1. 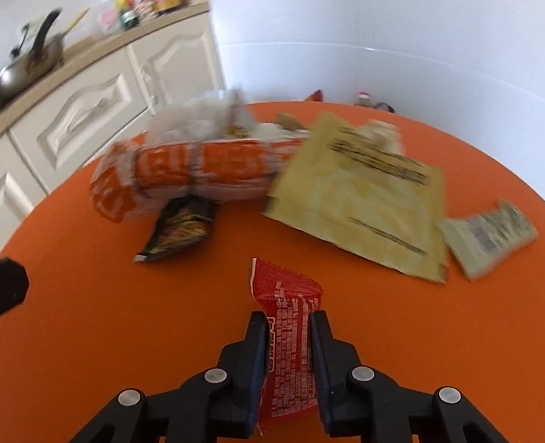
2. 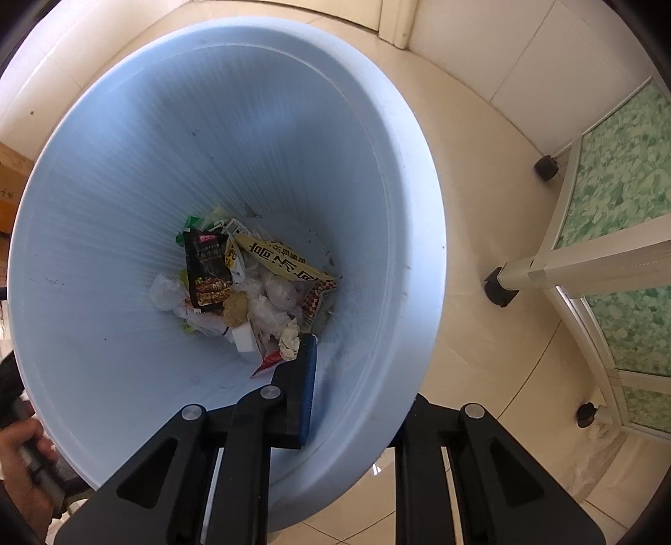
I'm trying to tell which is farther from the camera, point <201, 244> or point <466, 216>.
point <466, 216>
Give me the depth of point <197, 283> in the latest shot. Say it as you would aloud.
two hundred eleven millimetres
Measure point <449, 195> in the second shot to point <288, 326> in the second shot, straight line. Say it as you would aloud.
two hundred seventy-three millimetres
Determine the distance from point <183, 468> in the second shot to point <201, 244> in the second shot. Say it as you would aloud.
one hundred ninety-nine millimetres
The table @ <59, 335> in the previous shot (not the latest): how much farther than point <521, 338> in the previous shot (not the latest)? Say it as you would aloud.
thirty-one millimetres
